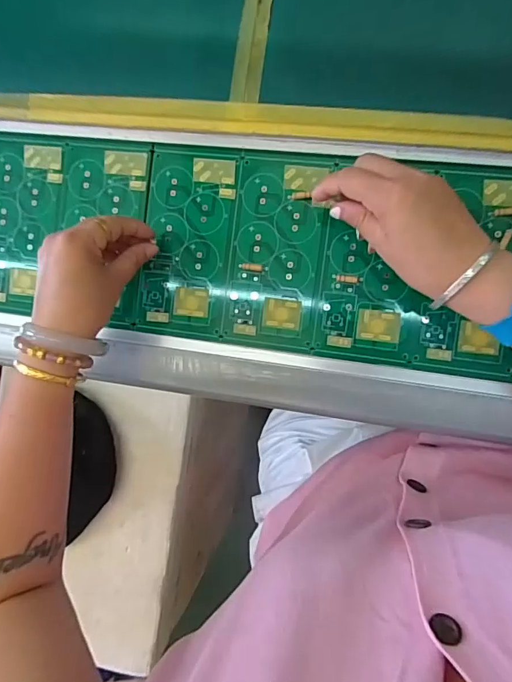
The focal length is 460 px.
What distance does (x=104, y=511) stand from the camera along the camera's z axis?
63.7 cm

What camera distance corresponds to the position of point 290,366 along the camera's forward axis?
1.244ft

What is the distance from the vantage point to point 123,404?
24.72 inches

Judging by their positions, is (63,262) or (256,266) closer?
(63,262)

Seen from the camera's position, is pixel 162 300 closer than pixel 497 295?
No

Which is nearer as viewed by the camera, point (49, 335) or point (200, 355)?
point (49, 335)

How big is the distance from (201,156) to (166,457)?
15.84 inches

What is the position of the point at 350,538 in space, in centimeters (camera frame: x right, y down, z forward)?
(5.7, 12.0, 27.8)

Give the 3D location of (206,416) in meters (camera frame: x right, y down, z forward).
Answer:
(-0.077, 0.117, 0.708)

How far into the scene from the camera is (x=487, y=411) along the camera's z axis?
0.361 meters

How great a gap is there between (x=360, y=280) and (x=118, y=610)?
22.92 inches

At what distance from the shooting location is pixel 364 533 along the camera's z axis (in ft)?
0.923

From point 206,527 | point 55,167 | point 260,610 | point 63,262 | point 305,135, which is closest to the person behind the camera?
point 260,610

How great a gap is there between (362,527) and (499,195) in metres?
0.272

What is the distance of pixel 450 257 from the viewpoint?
28.0cm

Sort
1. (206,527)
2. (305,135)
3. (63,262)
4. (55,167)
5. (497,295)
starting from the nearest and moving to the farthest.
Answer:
1. (497,295)
2. (63,262)
3. (305,135)
4. (55,167)
5. (206,527)

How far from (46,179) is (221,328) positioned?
212mm

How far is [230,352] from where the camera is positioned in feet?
1.271

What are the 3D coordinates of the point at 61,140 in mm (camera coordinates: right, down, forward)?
(-175, -181, 411)

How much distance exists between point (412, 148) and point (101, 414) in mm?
495

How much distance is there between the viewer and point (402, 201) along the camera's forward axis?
28.2cm

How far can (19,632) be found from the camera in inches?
12.17

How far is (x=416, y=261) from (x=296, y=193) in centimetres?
13.3
